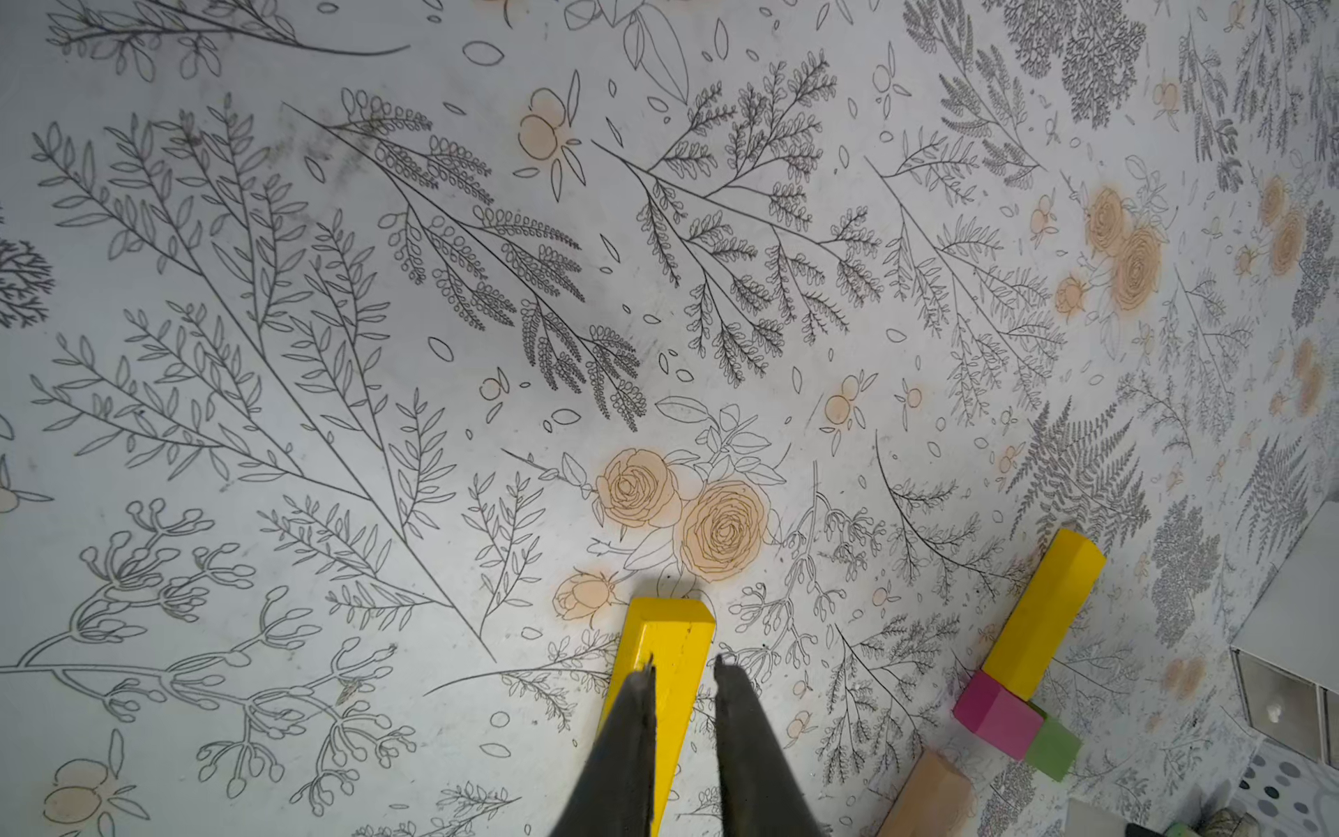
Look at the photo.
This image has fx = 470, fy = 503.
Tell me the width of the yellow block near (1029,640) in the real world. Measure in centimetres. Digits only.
3.1
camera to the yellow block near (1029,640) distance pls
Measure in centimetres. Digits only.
26.2
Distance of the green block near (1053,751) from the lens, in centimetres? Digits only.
30.0
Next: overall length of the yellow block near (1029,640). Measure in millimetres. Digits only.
89
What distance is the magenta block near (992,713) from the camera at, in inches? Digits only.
10.3
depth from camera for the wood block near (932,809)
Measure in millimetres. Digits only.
265
